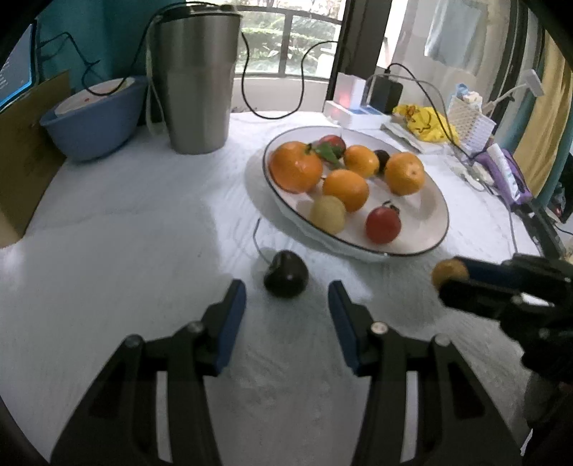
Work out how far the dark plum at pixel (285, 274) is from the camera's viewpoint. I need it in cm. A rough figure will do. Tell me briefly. Depth: 12cm.
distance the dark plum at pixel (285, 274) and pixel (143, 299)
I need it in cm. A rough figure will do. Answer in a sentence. I'd say 9cm.
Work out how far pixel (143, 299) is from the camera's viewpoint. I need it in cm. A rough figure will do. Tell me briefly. 11cm from the camera.
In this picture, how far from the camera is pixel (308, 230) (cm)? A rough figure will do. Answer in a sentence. It's roughly 14cm from the lens.
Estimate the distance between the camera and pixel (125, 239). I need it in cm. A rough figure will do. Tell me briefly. Roughly 13cm.
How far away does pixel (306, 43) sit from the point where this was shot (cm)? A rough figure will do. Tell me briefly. Maybe 136cm.
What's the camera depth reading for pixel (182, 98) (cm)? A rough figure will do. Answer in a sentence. I'd estimate 16cm.
